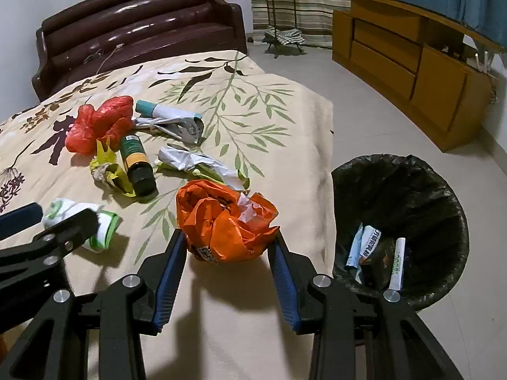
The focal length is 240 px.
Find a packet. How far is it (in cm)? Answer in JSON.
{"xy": [103, 232], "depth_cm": 13.9}
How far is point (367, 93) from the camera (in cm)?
137.7
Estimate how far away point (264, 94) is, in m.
0.27
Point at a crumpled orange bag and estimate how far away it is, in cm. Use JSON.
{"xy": [223, 221], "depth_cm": 10.6}
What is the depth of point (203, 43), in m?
1.77
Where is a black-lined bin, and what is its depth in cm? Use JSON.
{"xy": [402, 179], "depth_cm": 30.9}
